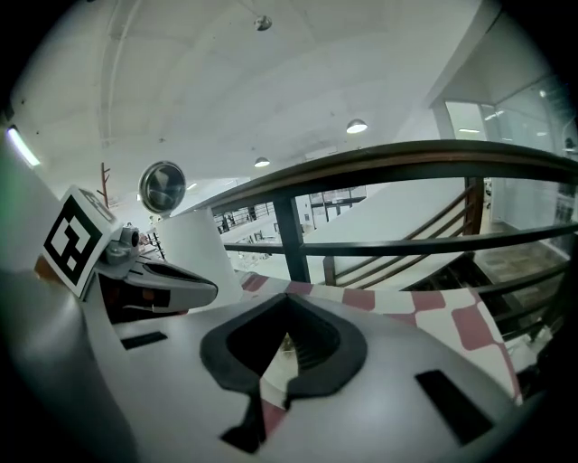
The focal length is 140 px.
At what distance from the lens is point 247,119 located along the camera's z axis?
312.1cm

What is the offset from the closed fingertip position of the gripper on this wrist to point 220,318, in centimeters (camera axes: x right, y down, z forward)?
(-2.9, -0.5, -4.6)

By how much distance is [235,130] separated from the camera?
11.271 feet

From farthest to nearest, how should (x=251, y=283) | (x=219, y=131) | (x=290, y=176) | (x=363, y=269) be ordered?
(x=219, y=131), (x=363, y=269), (x=251, y=283), (x=290, y=176)

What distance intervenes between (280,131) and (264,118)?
858 millimetres

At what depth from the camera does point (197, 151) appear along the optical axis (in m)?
3.359

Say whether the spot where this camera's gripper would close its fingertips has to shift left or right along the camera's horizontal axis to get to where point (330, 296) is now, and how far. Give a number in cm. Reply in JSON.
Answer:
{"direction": "right", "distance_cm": 9.3}

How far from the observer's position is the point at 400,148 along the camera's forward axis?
0.197 meters

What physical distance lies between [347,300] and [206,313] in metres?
0.260

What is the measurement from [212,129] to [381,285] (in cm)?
519.9

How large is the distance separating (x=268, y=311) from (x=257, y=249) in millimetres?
447

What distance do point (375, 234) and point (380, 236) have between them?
7.5 centimetres

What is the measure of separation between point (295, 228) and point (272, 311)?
12.35 inches

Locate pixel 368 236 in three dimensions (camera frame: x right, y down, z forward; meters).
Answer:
(1.051, 0.100, 1.658)

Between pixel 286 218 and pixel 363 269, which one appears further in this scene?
pixel 363 269

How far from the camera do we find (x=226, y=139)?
3714mm

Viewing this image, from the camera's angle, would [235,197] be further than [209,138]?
No

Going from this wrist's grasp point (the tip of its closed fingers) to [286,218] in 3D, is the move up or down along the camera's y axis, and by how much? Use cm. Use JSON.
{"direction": "up", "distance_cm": 8.3}

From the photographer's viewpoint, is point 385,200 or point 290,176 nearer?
point 290,176

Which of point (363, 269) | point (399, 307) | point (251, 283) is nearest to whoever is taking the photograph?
point (399, 307)

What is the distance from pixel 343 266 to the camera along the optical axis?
6.347 ft

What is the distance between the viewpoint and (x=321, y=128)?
153.57 inches

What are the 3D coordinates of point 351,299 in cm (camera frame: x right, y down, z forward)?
(12.3, 14.1, 24.0)

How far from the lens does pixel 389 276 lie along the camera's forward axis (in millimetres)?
1539

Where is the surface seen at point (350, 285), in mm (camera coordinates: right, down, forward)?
(929, 856, 1882)

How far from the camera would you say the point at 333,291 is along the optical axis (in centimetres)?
27.5

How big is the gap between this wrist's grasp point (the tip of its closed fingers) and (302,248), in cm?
29.6
